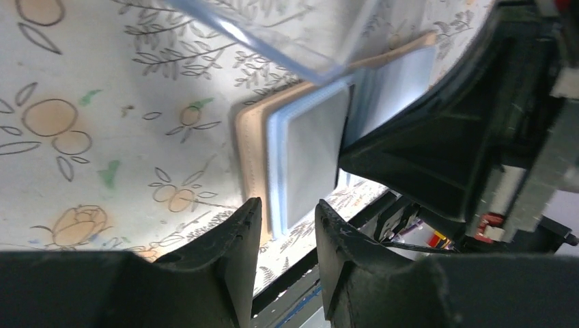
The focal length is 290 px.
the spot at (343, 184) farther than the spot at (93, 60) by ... 15 cm
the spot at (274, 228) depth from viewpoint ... 19 cm
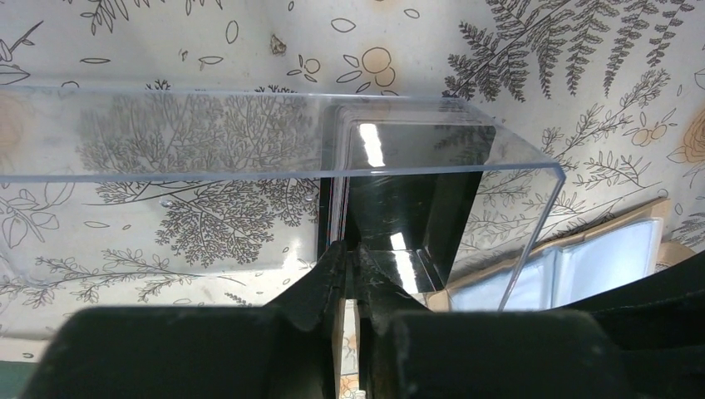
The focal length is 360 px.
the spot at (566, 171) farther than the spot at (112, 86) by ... 6 cm
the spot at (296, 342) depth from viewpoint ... 4 cm
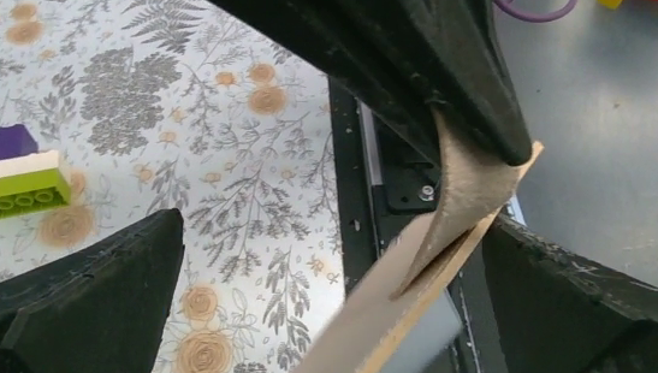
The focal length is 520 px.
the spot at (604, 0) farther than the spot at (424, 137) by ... 53 cm
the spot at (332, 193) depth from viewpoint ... 47 cm
